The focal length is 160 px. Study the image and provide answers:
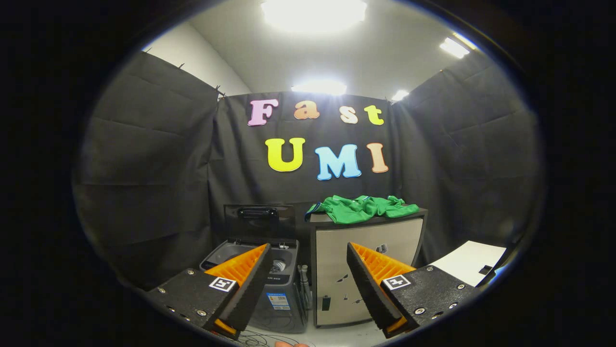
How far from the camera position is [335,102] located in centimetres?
137.1

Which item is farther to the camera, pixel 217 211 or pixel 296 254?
pixel 217 211

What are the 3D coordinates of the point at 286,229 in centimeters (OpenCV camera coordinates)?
(-11.7, 26.1, 68.6)

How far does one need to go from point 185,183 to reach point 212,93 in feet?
3.255

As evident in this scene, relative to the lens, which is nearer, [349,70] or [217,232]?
[217,232]

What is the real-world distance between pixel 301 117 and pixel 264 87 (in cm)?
194.7

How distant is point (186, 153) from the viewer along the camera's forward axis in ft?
2.695

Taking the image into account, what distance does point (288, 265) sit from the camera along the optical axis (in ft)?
1.700

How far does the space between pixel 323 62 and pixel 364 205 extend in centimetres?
259.1

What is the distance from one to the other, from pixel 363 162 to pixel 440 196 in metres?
0.734

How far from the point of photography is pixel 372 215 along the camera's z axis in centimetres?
40.8

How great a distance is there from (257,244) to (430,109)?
1655mm

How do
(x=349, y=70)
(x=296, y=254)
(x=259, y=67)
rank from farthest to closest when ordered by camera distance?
(x=349, y=70)
(x=259, y=67)
(x=296, y=254)

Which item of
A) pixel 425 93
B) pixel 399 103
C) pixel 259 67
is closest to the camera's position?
pixel 425 93

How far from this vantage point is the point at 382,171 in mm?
1279

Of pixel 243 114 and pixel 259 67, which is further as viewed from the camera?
pixel 259 67

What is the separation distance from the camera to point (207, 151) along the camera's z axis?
1014 millimetres

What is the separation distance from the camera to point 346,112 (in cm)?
136.4

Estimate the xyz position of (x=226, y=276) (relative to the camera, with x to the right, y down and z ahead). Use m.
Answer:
(-0.062, 0.081, 0.081)

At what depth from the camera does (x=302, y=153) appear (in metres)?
1.282

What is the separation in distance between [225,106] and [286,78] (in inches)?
67.98

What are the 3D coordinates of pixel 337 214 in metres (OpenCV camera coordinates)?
(0.076, 0.117, 0.451)

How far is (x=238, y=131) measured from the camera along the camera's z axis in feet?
3.785
